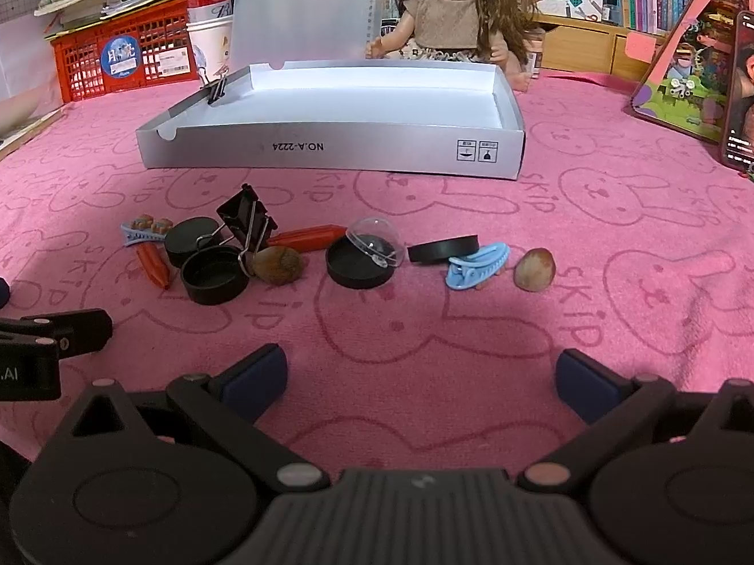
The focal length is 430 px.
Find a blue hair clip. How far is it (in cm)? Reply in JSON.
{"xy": [472, 269], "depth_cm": 19.1}
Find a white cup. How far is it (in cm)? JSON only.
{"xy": [209, 37], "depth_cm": 49.2}
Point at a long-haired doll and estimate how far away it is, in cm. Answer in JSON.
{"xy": [466, 6], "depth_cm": 47.6}
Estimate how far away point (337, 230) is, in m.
0.213
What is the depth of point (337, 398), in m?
0.146
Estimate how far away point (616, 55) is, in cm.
54.4
